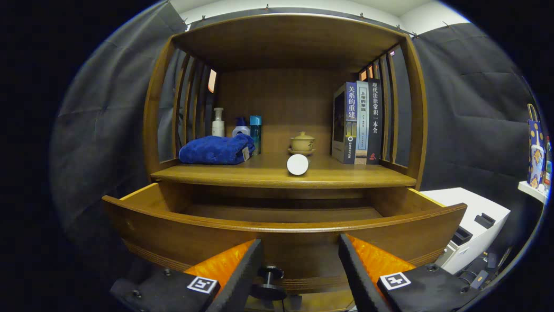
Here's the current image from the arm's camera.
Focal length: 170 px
The lidded cup at 302,142 — depth, in cm? Answer: 53.4 centimetres
which one is more distant the wooden cabinet at 416,133 or the folded blue towel at 216,150 Answer: the folded blue towel
Tell me how far into the scene the spot at pixel 323,241 sits, measured from the camera. Measure in cm. Answer: 12.4 centimetres
Would you say the countertop at 252,175 lies more than 62 centimetres from where the camera is? Answer yes or no. Answer: no
Tell me if the spot at pixel 169,87 is nearer to the camera than 150 centimetres. Answer yes or no. Answer: yes
how far away is the spot at pixel 407,64 from the camera in this shot
Measure in cm. Answer: 24.6 centimetres
